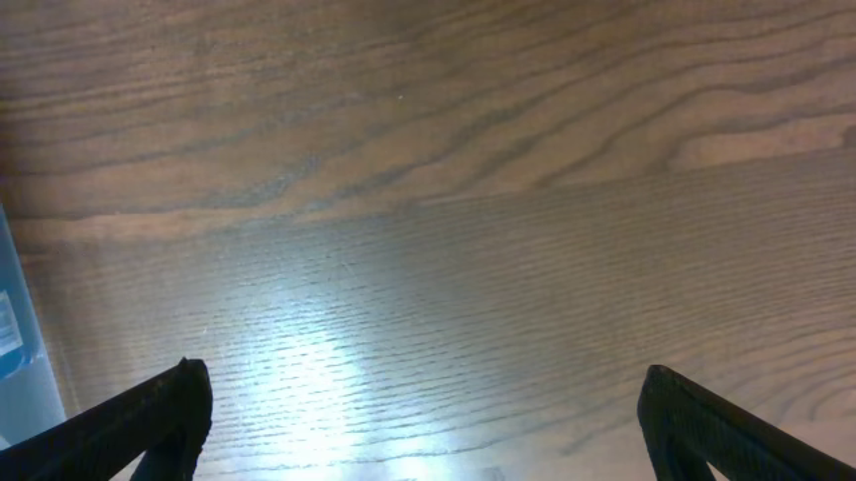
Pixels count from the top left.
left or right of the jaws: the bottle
Left
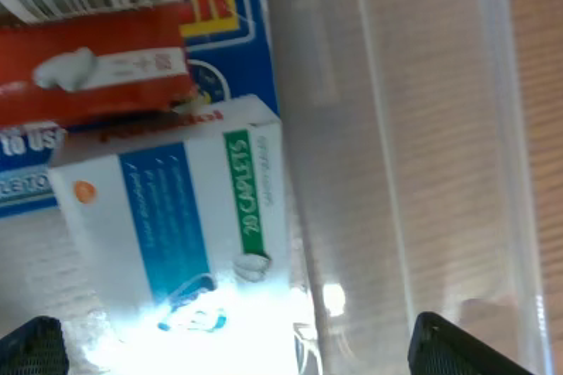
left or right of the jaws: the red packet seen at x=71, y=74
Left
